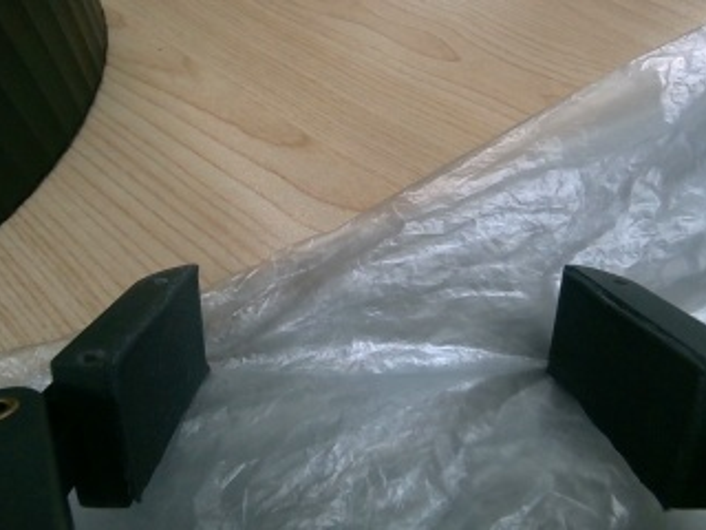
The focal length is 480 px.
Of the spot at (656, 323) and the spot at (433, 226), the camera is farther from the spot at (433, 226).
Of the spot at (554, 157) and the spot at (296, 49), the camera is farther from the spot at (296, 49).
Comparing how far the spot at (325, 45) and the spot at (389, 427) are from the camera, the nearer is the spot at (389, 427).
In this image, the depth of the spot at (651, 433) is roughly seven centimetres.
